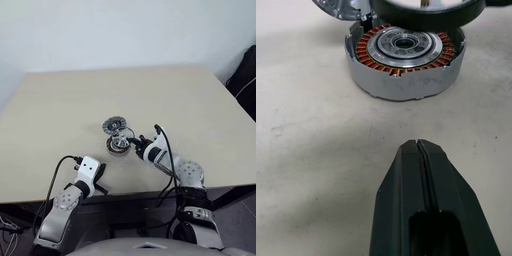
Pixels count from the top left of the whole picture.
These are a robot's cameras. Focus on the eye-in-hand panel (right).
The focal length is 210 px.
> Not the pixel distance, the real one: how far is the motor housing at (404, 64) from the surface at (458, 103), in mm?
approx. 48 millimetres
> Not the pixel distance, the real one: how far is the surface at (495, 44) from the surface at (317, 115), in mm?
approx. 171 millimetres
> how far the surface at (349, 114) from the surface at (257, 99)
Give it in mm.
approx. 75 millimetres
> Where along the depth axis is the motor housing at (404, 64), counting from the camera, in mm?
approx. 149 millimetres
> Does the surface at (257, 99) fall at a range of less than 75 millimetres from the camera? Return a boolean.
false
